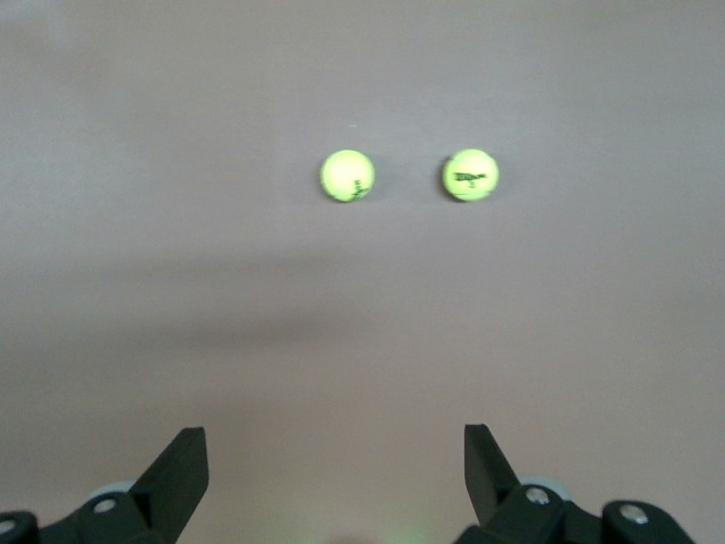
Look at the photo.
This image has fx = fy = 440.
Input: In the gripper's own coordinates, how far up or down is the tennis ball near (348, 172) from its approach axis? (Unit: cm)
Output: Up by 14.3 cm.
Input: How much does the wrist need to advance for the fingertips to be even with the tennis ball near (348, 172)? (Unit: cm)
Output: 42.5 cm.
